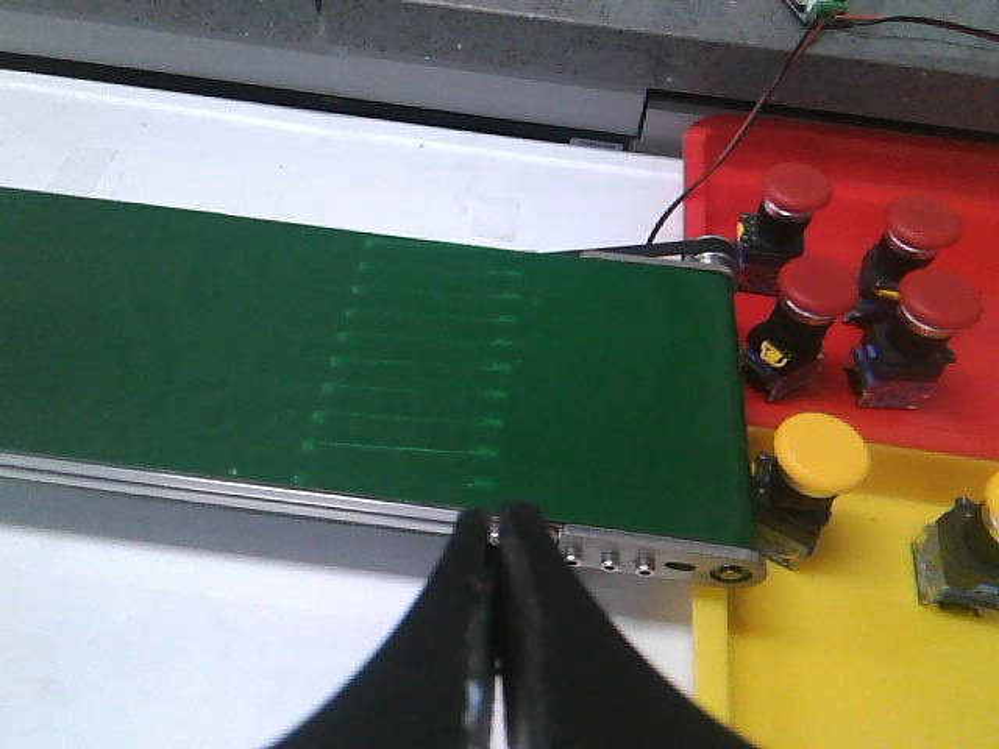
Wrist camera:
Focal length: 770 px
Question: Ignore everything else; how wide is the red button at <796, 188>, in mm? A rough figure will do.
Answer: 35 millimeters

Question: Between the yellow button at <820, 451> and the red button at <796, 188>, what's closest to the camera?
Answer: the yellow button

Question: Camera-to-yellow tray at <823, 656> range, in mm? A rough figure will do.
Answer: 340 millimeters

